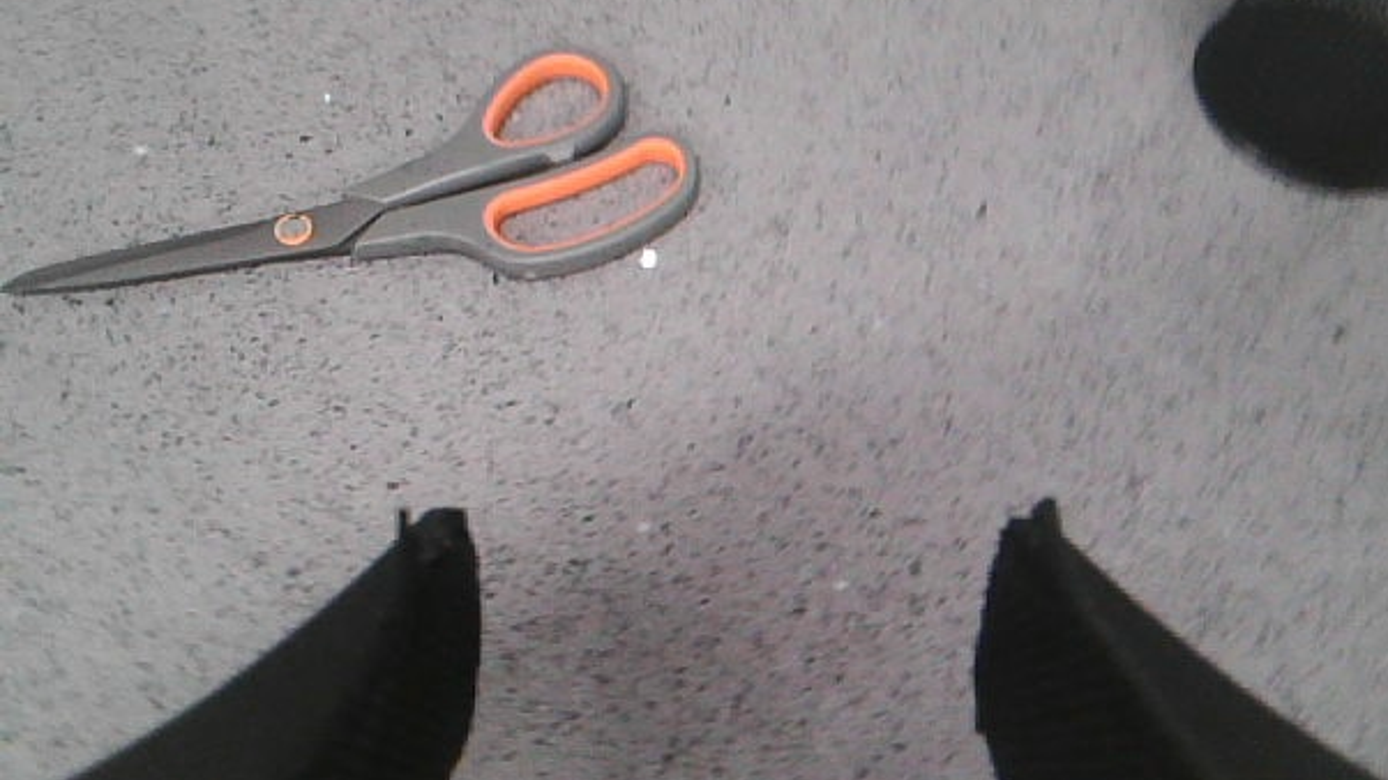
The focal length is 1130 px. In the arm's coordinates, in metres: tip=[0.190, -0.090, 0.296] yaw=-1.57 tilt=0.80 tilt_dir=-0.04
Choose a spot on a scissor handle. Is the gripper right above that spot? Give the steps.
Scissor handle: at (469, 222)
Spot straight below the gripper: (676, 719)
Offset right in the image ≈ -0.068 m
Offset up in the image ≈ 0.134 m
Image right, in the arm's axes = (cos(yaw), sin(yaw)) = (cos(-1.57), sin(-1.57)) = (0.001, -1.000)
Image up, in the arm's axes = (-sin(yaw), cos(yaw)) = (1.000, 0.001)
Move = offset right × image right + offset up × image up = -0.068 × (0.001, -1.000) + 0.134 × (1.000, 0.001) = (0.134, 0.068) m
Target = tip + move = (0.190, -0.090) + (0.134, 0.068) = (0.324, -0.022) m
Distance to move = √(0.134² + 0.068²) = 0.150 m
Lined up (within 0.02 m)? 0.150 ≥ 0.02, so no
